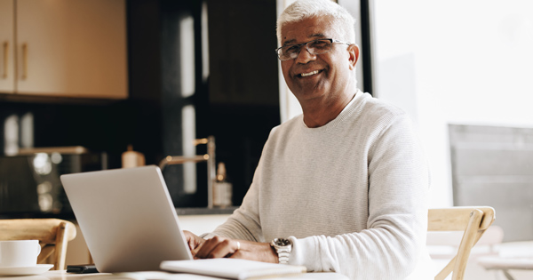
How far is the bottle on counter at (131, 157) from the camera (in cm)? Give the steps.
Endpoints: (121, 157), (144, 157)
Real span ~ 16.0 cm
Span in the image = 144 - 121 = 23 px
Focal length ~ 560 px
Depth = focal length * real span / span in the image = 560 * 16.0 / 23 = 389.6 cm
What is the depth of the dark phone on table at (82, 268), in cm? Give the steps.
Endpoints: (66, 269), (96, 269)
Real span ~ 6.3 cm
Span in the image = 96 - 66 = 30 px
Depth = focal length * real span / span in the image = 560 * 6.3 / 30 = 117.6 cm
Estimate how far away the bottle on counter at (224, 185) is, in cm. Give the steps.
Endpoints: (223, 162), (222, 208)
Real span ~ 24.0 cm
Span in the image = sqrt((223 - 222)**2 + (208 - 162)**2) = 46 px
Depth = focal length * real span / span in the image = 560 * 24.0 / 46 = 292.2 cm
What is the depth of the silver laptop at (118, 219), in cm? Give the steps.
Endpoints: (109, 170), (145, 271)
Real span ~ 19.7 cm
Span in the image = sqrt((145 - 109)**2 + (271 - 170)**2) = 107 px
Depth = focal length * real span / span in the image = 560 * 19.7 / 107 = 103.1 cm
